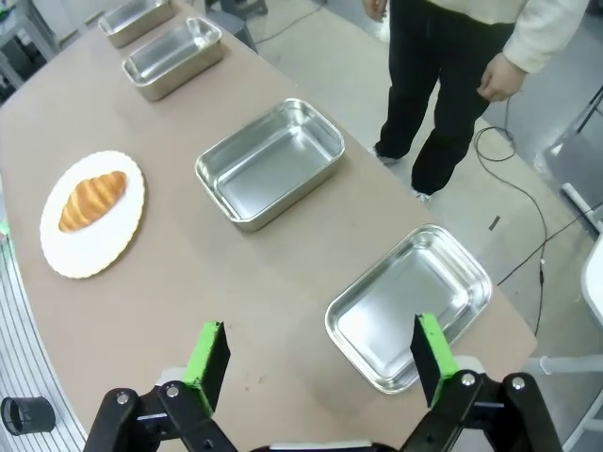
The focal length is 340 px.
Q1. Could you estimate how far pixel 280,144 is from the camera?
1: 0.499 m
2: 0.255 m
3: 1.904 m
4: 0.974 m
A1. 1

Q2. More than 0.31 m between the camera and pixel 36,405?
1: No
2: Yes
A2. 2

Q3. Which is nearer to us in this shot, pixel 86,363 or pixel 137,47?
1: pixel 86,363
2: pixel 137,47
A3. 1

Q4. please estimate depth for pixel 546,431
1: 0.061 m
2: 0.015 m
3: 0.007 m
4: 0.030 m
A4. 1

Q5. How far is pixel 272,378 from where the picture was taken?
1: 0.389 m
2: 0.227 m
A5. 1

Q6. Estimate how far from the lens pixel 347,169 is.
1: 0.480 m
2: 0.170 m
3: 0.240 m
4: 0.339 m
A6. 1

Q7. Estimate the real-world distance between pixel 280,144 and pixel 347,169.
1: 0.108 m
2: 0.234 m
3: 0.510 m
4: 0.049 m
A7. 1

